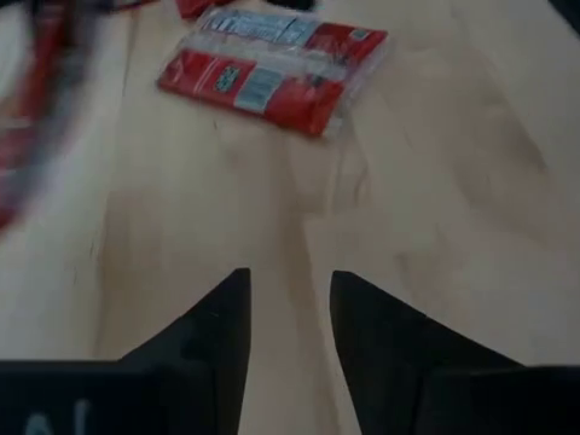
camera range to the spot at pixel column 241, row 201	25 centimeters
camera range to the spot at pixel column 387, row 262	21 centimeters
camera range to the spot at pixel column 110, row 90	34 centimeters
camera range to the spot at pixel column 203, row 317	7 centimeters
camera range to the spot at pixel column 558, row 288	19 centimeters
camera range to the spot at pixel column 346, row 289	9 centimeters
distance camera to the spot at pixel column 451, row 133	24 centimeters
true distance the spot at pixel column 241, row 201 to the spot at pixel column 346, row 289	17 centimeters
